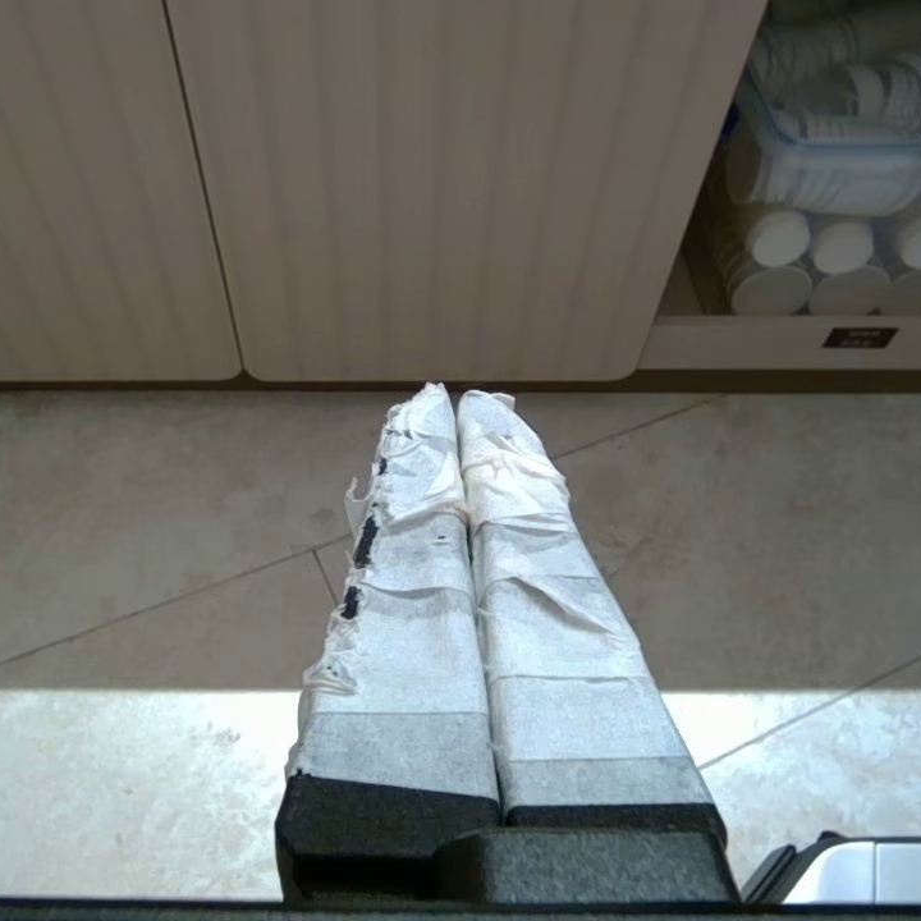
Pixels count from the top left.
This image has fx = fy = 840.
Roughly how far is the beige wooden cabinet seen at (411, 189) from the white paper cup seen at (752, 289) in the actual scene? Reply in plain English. In the real scene, the beige wooden cabinet seen at (411, 189) and the white paper cup seen at (752, 289) are separated by 0.416m, point to point.
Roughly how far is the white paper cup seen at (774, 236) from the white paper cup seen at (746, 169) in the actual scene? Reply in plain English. The real-world distance between the white paper cup seen at (774, 236) and the white paper cup seen at (746, 169) is approximately 0.074m.
